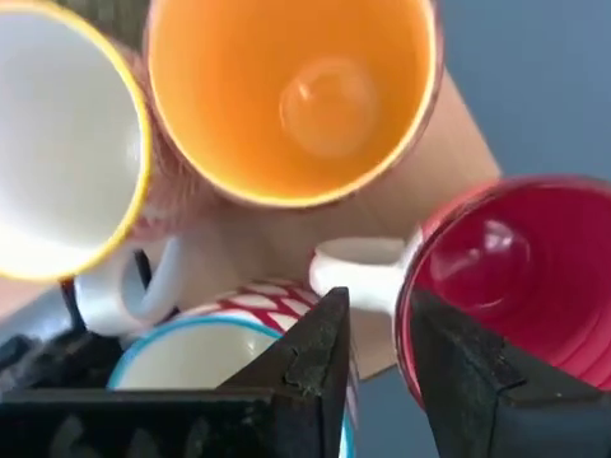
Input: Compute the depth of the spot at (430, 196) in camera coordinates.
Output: 0.215 m
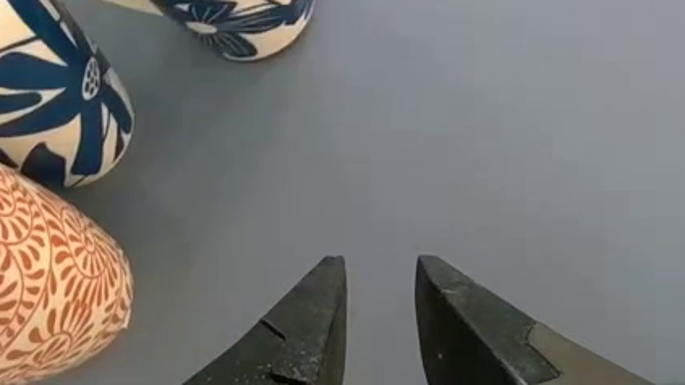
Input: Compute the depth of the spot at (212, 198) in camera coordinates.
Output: 0.269 m
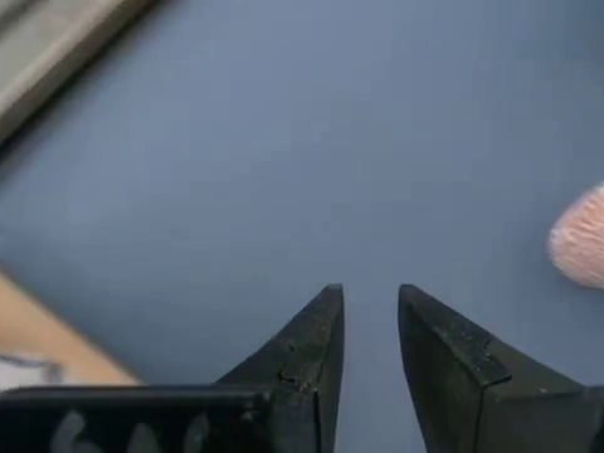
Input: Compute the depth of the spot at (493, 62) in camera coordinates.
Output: 0.358 m
